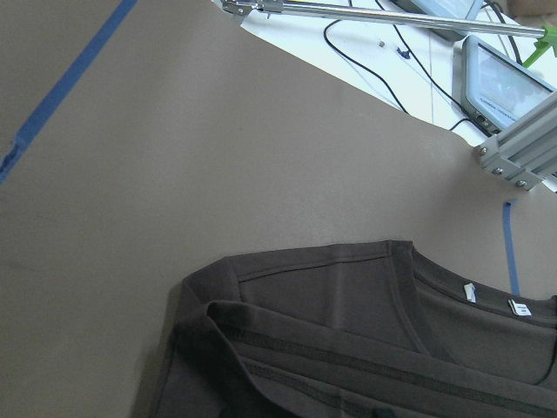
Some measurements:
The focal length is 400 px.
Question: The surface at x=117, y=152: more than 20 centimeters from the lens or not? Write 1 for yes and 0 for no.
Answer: 1

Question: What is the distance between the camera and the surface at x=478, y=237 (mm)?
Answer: It's about 374 millimeters away.

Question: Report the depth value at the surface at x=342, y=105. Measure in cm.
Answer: 38.3 centimeters or so.

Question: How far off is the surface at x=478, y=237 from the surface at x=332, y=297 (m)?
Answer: About 0.180 meters, straight-line.

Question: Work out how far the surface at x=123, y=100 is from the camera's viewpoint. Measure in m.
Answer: Approximately 0.285 meters.

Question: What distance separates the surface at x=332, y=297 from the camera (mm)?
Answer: It's roughly 277 millimeters from the lens.

